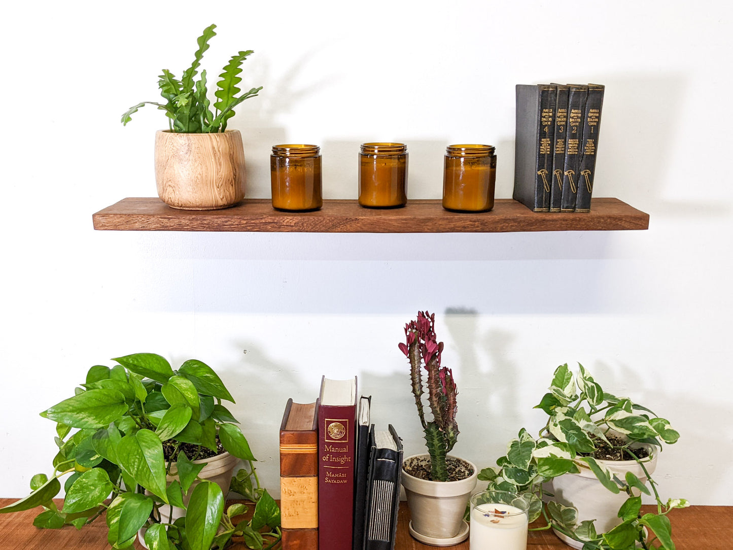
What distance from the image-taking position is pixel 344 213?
38.9 inches

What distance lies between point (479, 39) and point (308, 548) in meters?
0.89

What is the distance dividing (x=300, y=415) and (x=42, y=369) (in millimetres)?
523

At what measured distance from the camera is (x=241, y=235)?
1.14m

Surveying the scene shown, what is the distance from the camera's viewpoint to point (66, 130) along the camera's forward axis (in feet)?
3.62

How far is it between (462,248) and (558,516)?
1.58ft

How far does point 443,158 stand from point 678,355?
58cm

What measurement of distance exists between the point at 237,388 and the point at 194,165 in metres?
0.45

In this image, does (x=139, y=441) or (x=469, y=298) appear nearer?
(x=139, y=441)

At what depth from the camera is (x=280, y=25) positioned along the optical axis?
1071 millimetres

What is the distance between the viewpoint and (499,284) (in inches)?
45.8

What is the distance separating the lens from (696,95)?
1.10 m

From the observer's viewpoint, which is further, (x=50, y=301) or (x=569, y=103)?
(x=50, y=301)

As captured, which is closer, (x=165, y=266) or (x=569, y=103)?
(x=569, y=103)

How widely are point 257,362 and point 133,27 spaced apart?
0.62m

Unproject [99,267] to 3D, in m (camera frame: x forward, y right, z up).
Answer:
(1.16, -0.49, 0.01)

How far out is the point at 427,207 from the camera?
105 centimetres

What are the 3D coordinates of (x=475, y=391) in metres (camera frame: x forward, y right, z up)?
(1.20, 0.21, -0.22)

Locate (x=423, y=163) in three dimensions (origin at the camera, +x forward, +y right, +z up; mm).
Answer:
(1126, 101, 199)

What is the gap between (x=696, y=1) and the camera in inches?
42.1

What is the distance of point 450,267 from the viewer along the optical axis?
3.79 feet
